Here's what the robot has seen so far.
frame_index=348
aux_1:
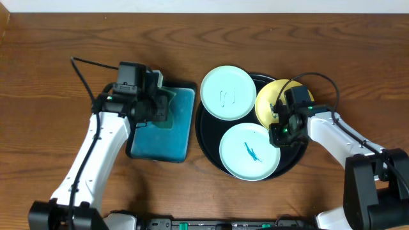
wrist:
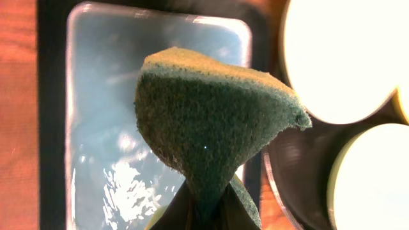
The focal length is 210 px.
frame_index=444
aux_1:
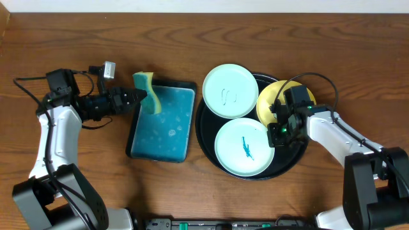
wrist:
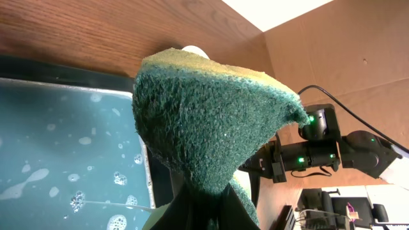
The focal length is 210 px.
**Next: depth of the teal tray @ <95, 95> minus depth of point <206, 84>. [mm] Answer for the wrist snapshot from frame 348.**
Around 124 mm.

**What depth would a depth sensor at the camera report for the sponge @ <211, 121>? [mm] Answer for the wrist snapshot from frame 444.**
Around 74 mm.

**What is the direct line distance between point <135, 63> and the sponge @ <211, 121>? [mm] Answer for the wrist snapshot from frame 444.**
Around 285 mm.

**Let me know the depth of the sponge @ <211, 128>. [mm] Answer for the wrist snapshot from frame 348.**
Around 74 mm.

